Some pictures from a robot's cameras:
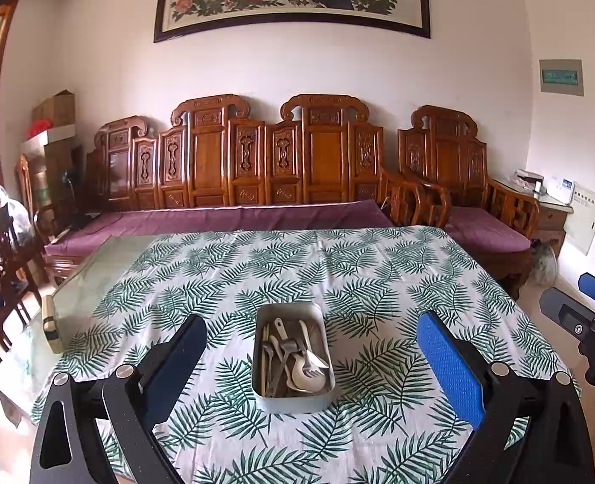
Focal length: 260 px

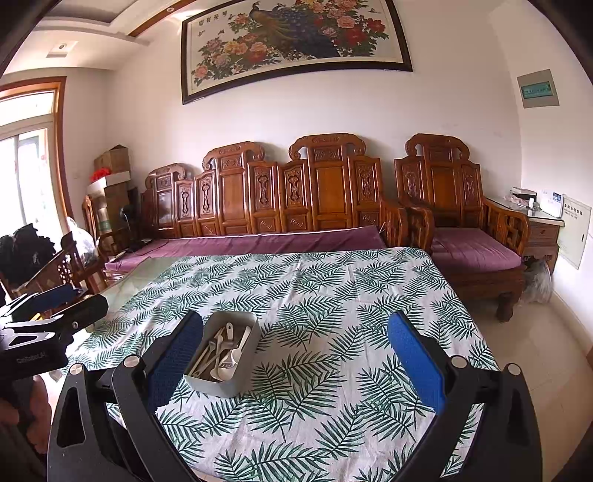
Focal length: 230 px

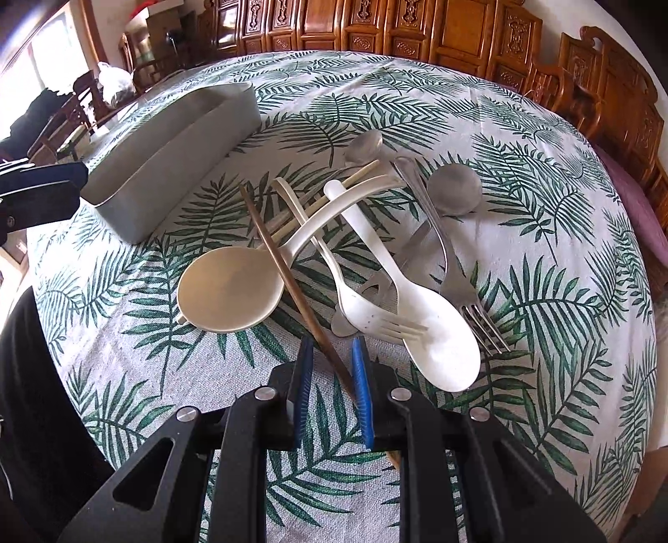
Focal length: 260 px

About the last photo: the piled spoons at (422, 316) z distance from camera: 126 mm
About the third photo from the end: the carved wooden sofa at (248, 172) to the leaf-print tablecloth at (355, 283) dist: 1080 mm
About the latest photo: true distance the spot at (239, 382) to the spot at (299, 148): 203 mm
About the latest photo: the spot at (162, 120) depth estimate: 219 mm
